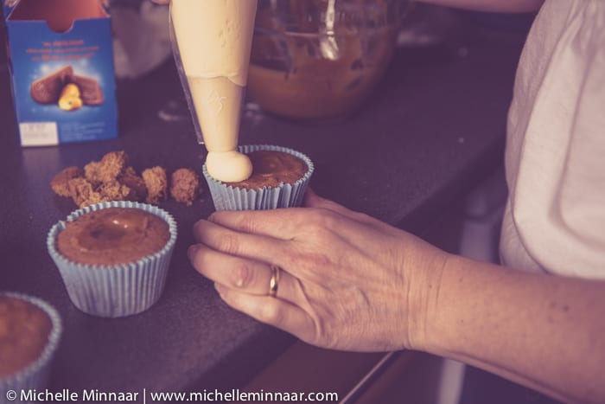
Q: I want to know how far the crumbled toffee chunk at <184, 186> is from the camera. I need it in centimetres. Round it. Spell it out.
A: Sixty-six centimetres.
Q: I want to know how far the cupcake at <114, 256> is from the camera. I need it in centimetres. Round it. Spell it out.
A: Fifty-four centimetres.
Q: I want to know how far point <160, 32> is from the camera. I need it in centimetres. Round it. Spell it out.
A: Eighty-seven centimetres.
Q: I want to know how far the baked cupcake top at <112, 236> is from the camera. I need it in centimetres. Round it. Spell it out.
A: Fifty-six centimetres.
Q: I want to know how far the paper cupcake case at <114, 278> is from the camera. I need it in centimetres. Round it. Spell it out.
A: Fifty-four centimetres.
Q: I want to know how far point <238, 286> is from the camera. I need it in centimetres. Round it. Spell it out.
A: Fifty-five centimetres.
